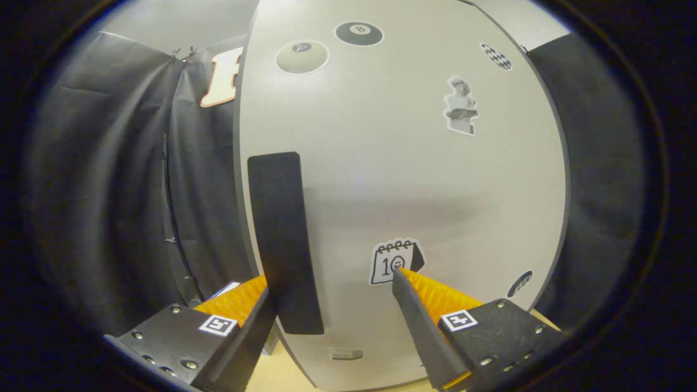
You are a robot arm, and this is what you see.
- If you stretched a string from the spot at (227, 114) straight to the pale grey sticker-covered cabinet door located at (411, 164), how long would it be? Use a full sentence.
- Going straight from the spot at (227, 114) to the pale grey sticker-covered cabinet door located at (411, 164) covers 68.1 centimetres.
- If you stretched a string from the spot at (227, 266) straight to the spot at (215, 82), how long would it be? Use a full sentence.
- Going straight from the spot at (227, 266) to the spot at (215, 82) covers 78.4 centimetres.
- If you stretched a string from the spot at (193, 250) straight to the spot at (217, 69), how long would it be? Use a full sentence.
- Going straight from the spot at (193, 250) to the spot at (217, 69) covers 81.2 centimetres.
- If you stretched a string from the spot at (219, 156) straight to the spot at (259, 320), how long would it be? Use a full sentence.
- Going straight from the spot at (219, 156) to the spot at (259, 320) covers 66.8 centimetres.
